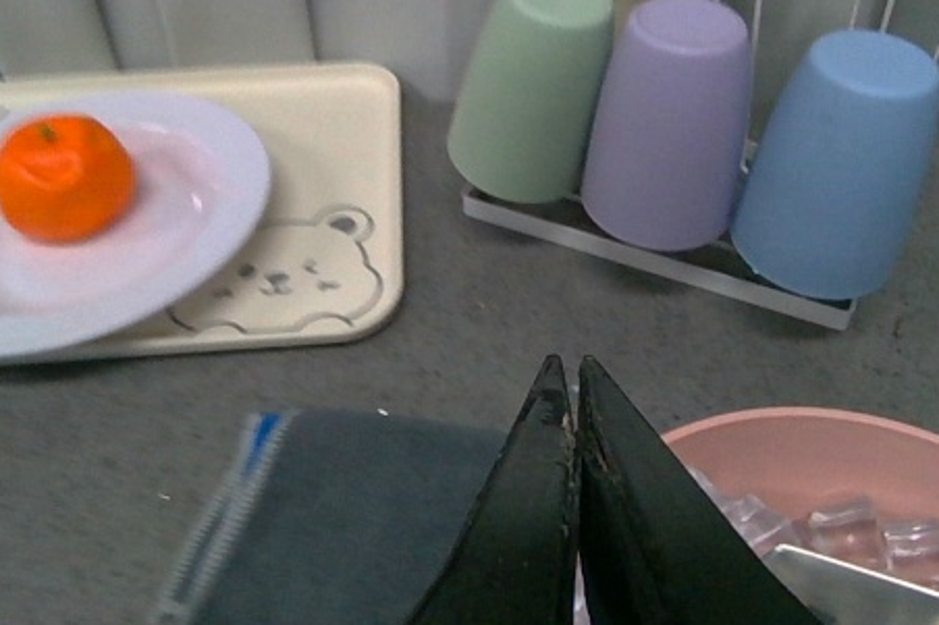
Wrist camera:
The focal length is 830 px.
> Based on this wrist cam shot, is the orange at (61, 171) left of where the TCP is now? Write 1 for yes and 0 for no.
1
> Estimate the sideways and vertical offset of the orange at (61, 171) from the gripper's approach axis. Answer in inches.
Go 9.2 in left and 5.6 in down.
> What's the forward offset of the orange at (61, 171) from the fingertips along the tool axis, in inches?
12.3 in more.
